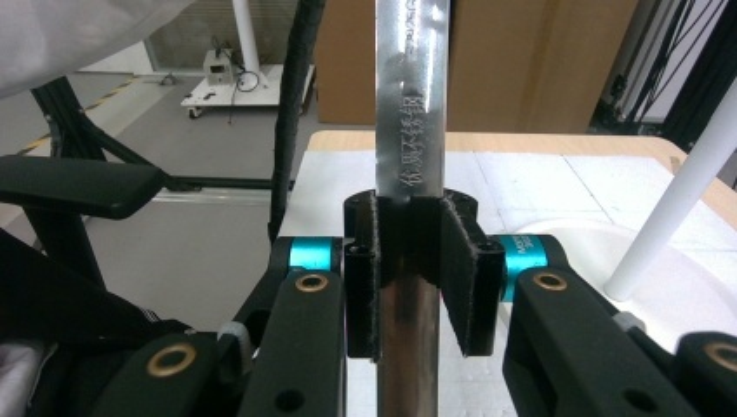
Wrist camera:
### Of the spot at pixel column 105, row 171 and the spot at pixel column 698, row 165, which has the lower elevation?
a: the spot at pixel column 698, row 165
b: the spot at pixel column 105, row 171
b

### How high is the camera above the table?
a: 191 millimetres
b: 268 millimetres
b

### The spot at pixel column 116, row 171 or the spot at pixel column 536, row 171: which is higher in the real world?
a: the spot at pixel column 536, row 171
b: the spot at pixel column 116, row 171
b

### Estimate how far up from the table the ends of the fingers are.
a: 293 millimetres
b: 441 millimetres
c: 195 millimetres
c

